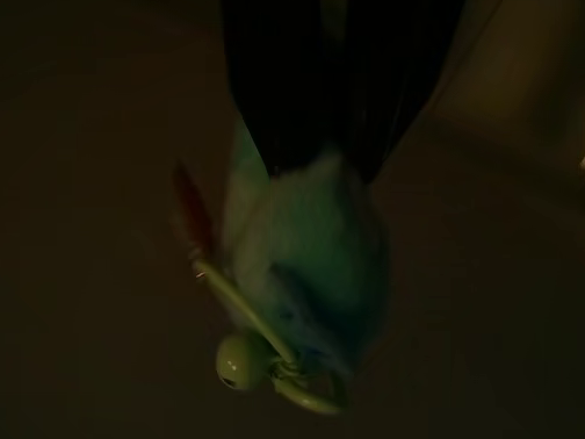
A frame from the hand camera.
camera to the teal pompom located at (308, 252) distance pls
9.0 centimetres
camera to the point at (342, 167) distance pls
8.8 centimetres
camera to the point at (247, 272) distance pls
8.6 centimetres
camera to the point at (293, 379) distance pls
8.6 centimetres
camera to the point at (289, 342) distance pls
9.8 centimetres
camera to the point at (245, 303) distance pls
8.8 centimetres
